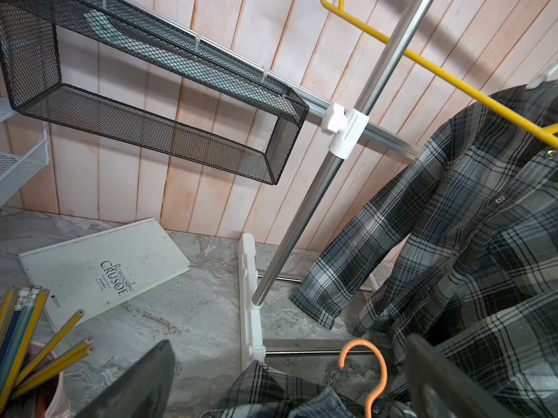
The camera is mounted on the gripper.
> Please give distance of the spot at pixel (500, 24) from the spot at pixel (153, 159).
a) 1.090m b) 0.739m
b
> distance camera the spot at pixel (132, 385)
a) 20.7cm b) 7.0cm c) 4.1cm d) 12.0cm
b
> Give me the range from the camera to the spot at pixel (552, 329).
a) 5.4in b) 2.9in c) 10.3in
c
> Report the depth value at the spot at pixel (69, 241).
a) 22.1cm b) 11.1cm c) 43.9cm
c
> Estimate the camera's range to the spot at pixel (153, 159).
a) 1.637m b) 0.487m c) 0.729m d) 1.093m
b
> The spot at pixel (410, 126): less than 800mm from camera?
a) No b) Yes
b
